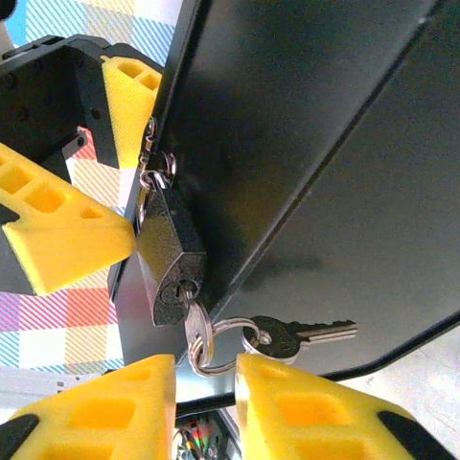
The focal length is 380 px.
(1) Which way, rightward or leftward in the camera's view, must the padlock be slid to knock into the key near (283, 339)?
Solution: Rightward.
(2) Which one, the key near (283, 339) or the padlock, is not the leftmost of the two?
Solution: The key.
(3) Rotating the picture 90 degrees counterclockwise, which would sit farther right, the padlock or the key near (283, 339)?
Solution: The key.
